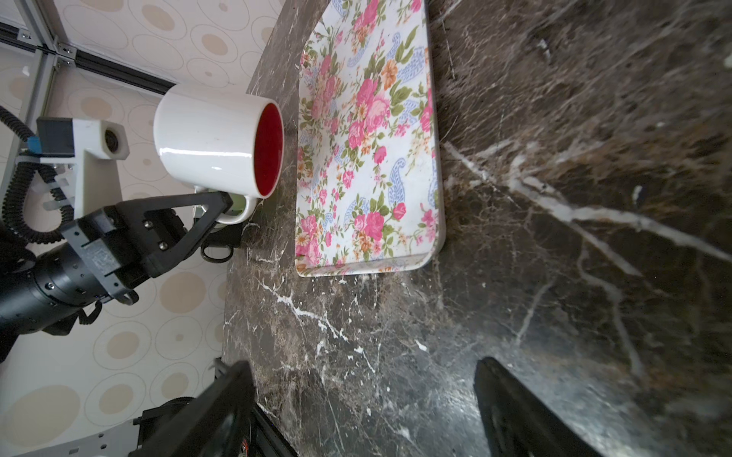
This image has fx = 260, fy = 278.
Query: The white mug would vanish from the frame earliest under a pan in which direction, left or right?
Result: right
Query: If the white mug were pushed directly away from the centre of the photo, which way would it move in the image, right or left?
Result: left
